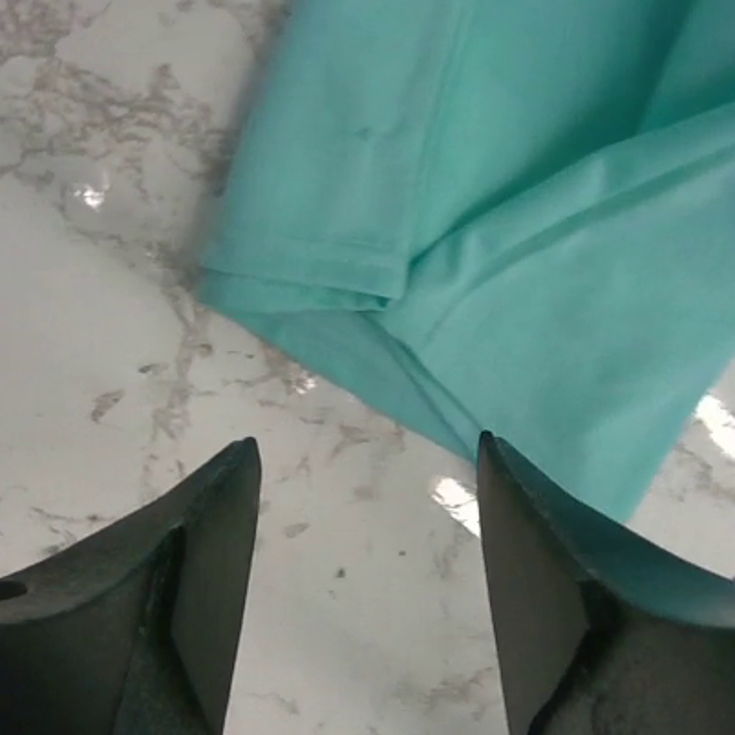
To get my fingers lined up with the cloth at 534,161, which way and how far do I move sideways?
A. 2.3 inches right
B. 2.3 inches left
A
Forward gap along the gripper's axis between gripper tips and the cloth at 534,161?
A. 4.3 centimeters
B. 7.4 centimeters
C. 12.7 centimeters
C
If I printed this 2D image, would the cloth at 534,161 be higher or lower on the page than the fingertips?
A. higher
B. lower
A
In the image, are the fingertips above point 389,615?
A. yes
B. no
A
